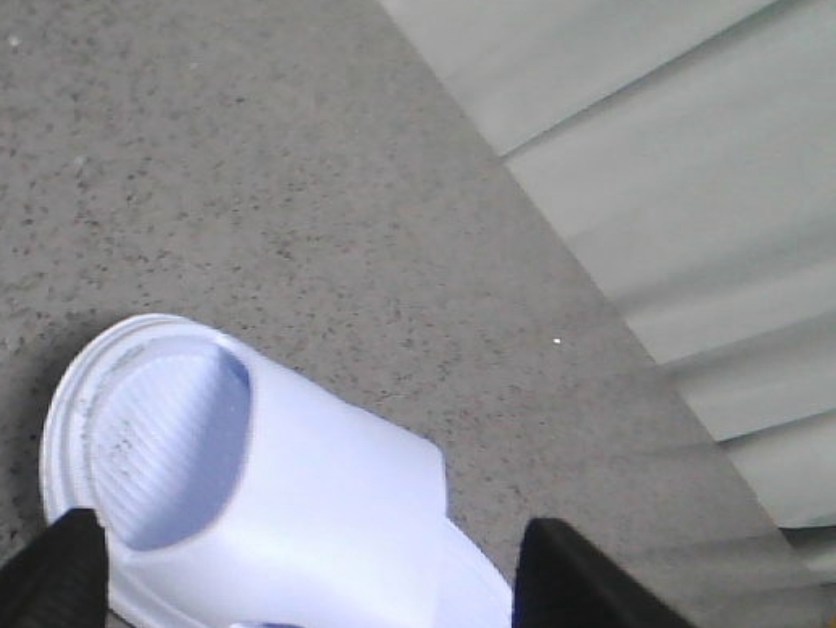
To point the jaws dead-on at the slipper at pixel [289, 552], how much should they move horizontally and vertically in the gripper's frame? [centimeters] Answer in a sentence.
In the tool frame, pointing the fingers straight at the slipper at pixel [289, 552] calls for a shift of 0.7 cm left and 6.2 cm down.
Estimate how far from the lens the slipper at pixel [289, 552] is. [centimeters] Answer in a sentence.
The slipper at pixel [289, 552] sits about 22.4 cm away.
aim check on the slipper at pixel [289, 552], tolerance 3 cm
no
